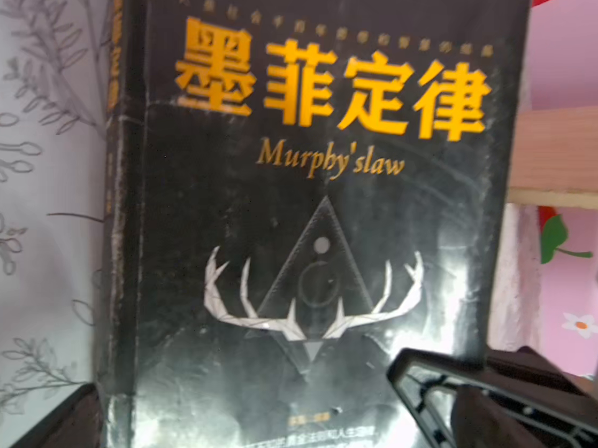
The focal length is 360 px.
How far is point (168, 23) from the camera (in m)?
0.113
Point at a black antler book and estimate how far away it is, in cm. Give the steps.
Pixel: (313, 86)
Edges: (106, 189), (501, 214)
Size in the image = √((501 - 106)² + (214 - 189)²) = 396 px
True size ≈ 14.9 cm
Distance = focal length × true size / size in the image = 360 × 14.9 / 396 = 13.5 cm
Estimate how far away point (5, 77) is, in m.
0.102
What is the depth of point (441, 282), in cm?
14.9
